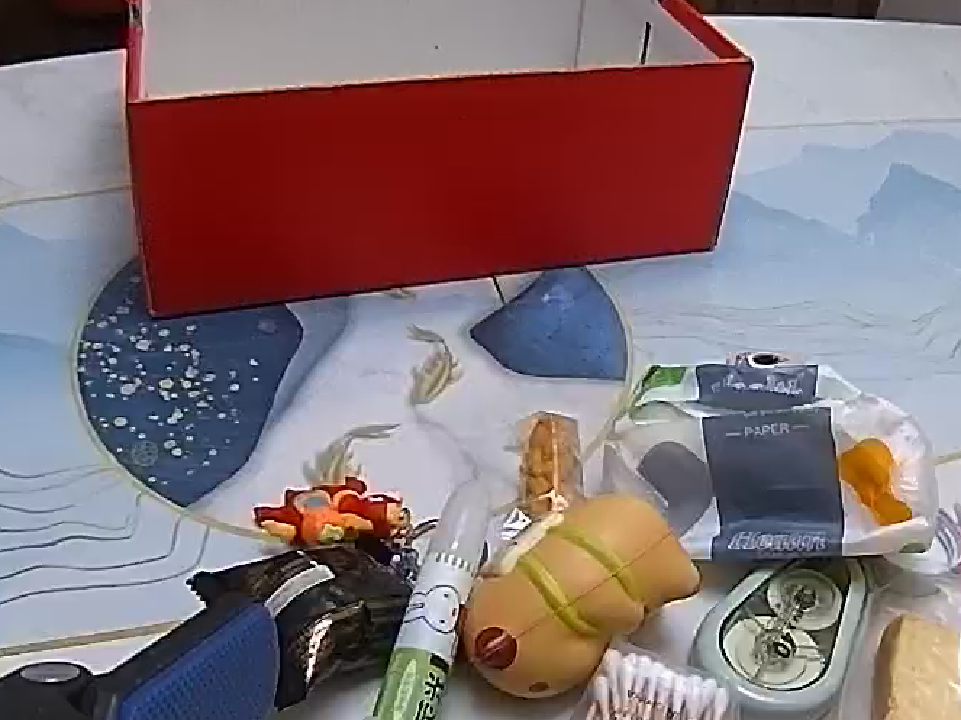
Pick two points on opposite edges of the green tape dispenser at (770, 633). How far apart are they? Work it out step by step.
Actual size ≈ 5.1 cm
Edge pixels: (710, 610), (851, 665)
Size in pixels = √((851 − 710)² + (665 − 610)²) = 151 px
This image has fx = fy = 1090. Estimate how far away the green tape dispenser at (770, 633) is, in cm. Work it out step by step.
Depth = focal length × actual size / size in pixels = 1090 × 5.1 / 151 = 36.8 cm
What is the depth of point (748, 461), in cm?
37.8
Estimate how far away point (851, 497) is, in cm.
37.0
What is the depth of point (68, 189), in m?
0.528
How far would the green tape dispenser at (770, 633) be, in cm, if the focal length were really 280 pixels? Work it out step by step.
Depth = focal length × actual size / size in pixels = 280 × 5.1 / 151 = 9.5 cm
